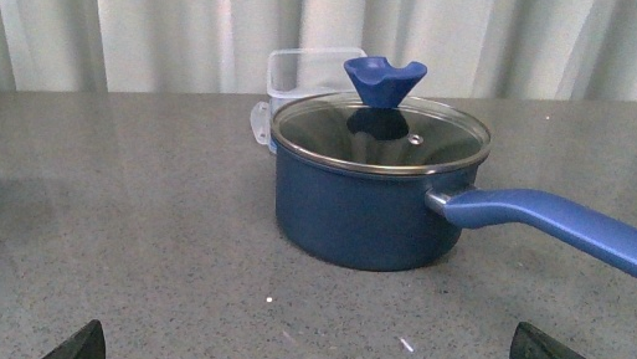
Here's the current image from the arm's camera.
1. What is the Euclidean distance from the gripper fingertips to the long blue handle near (x=625, y=247)? (in inches)
8.6
